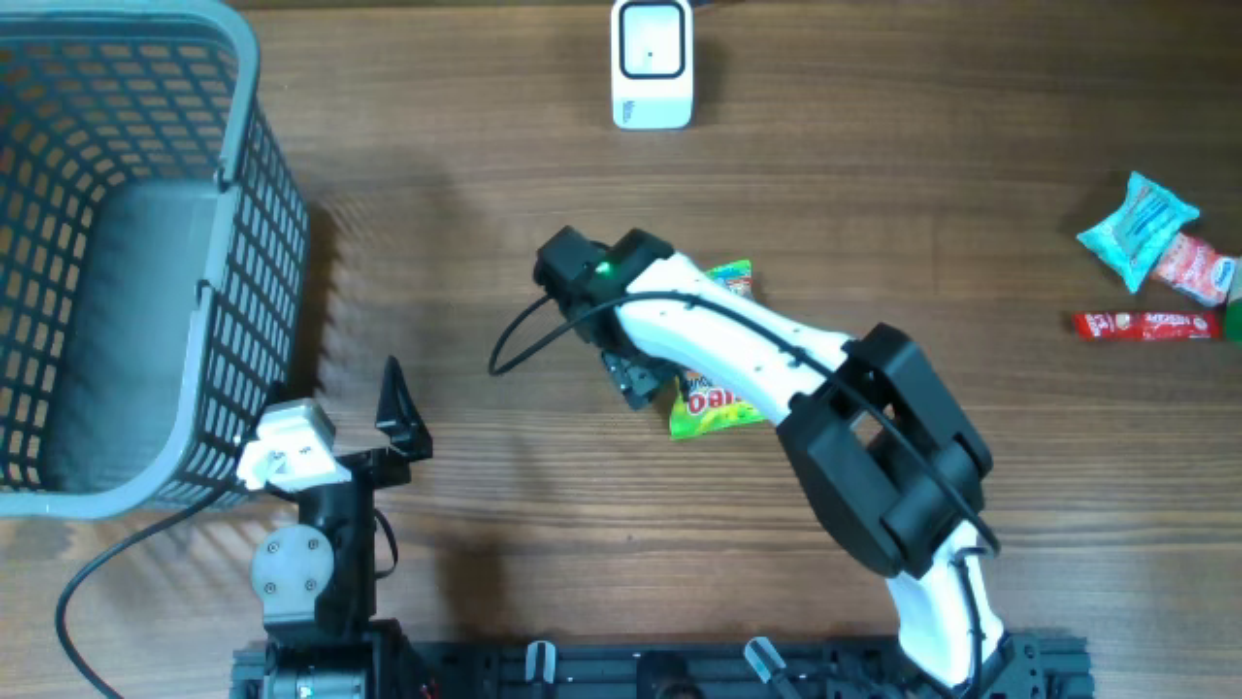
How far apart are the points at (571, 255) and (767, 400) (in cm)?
26.1
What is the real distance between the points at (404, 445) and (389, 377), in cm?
5.7
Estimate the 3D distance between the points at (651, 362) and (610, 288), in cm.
12.7
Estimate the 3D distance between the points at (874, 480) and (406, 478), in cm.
39.8
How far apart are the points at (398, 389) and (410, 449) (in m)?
0.054
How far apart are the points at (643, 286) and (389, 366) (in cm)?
24.7
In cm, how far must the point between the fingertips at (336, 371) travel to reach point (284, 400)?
5.2
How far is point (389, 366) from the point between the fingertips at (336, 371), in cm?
5.4
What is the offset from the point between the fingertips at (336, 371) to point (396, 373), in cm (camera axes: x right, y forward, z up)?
5.3, -0.9, -0.1
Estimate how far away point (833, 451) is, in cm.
47.5
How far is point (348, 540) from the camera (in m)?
0.672
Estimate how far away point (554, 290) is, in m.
0.742
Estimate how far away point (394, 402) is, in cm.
70.3
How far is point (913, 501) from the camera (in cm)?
49.9
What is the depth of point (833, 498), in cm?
48.8
